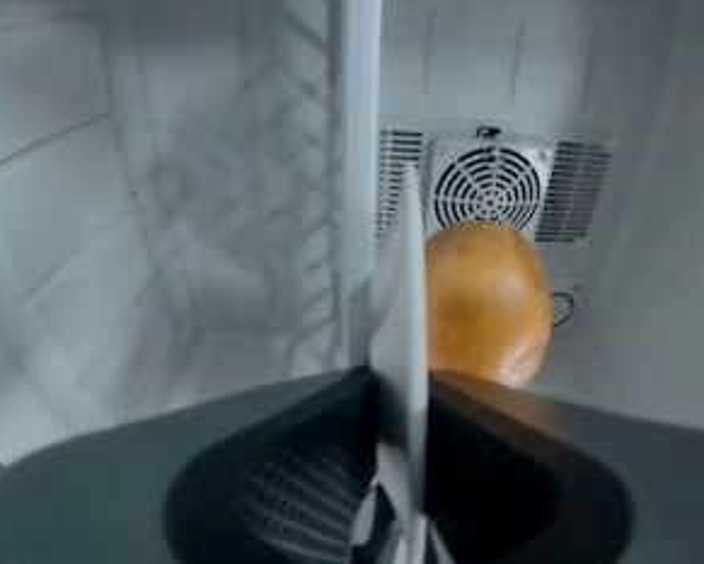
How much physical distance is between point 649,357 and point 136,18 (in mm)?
443

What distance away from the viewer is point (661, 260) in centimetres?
22.1

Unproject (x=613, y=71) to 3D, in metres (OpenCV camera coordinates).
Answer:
(0.179, -0.137, 0.182)

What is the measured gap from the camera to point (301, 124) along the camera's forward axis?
0.750 feet

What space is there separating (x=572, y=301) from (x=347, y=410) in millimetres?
297

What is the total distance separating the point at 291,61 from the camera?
7.94 inches

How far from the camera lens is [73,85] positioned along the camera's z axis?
0.514 feet

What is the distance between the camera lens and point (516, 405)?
8.5 cm

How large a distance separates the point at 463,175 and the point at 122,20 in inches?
9.82

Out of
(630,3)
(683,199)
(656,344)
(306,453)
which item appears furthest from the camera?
(656,344)

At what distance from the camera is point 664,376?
0.223 metres

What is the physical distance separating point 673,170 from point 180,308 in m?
0.414

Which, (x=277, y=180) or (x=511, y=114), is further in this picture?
(x=277, y=180)

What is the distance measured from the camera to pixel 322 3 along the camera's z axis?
0.176m

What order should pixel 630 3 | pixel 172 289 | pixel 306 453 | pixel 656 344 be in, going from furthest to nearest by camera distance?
pixel 172 289, pixel 656 344, pixel 630 3, pixel 306 453

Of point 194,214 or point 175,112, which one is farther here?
point 194,214

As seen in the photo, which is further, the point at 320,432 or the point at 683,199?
the point at 683,199

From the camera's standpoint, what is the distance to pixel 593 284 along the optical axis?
0.297m

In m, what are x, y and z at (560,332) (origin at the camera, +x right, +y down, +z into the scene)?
(0.206, 0.059, 0.339)

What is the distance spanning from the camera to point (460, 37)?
0.183 meters

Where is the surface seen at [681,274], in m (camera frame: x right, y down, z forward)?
(0.232, 0.008, 0.203)

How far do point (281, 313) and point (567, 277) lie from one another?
0.859 ft

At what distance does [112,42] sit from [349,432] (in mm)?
243
